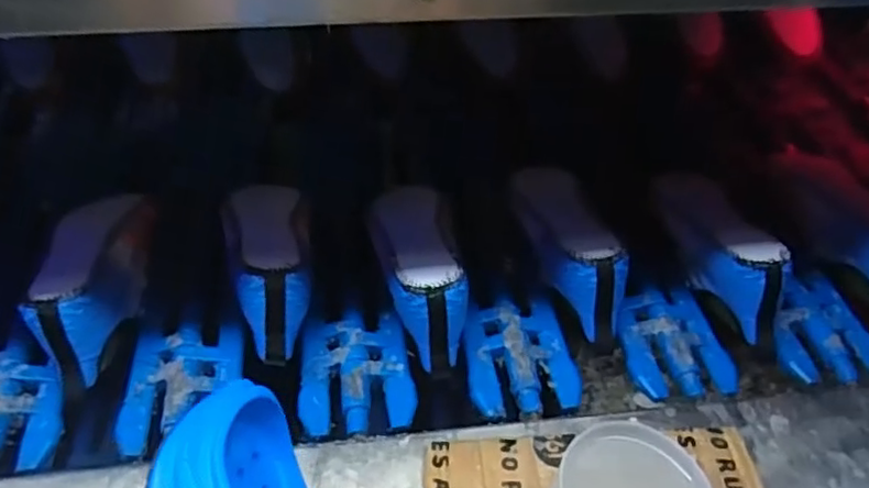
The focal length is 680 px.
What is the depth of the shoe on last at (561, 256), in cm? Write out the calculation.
Edges: (513, 174), (616, 321)
Physical span ≈ 16.7 cm
Span in pixels = √((616 - 513)² + (321 - 174)²) = 179 px
Depth = focal length × physical span / span in pixels = 680 × 16.7 / 179 = 63.4 cm
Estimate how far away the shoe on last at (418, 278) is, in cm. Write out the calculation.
Edges: (397, 188), (452, 366)
Physical span ≈ 16.7 cm
Span in pixels = √((452 - 397)² + (366 - 188)²) = 186 px
Depth = focal length × physical span / span in pixels = 680 × 16.7 / 186 = 61.1 cm
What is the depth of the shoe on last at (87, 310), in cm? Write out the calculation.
Edges: (154, 204), (65, 393)
Physical span ≈ 18.0 cm
Span in pixels = √((154 - 65)² + (393 - 204)²) = 209 px
Depth = focal length × physical span / span in pixels = 680 × 18.0 / 209 = 58.6 cm
